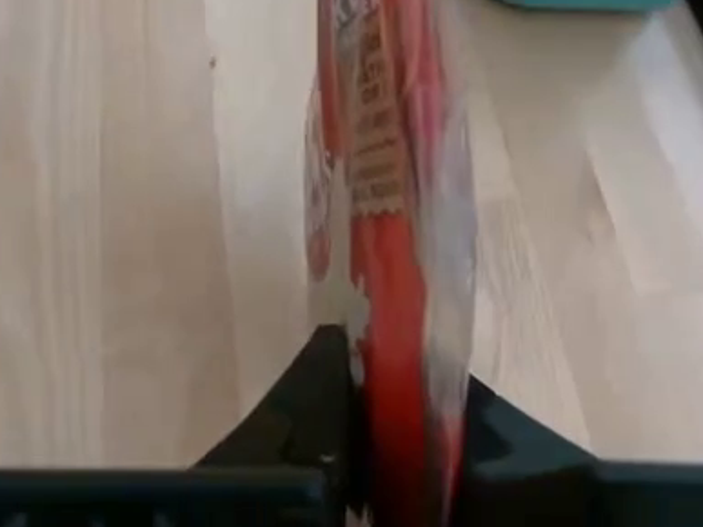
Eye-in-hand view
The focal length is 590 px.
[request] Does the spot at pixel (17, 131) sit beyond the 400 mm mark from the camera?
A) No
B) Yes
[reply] A
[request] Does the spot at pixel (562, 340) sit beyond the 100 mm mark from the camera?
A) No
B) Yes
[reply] B
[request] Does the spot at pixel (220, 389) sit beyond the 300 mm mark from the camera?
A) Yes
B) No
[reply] B
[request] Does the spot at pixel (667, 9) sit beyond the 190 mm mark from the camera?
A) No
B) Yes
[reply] B
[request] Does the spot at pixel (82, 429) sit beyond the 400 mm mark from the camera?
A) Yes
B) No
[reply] B
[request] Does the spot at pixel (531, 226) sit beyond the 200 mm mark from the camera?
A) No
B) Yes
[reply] B
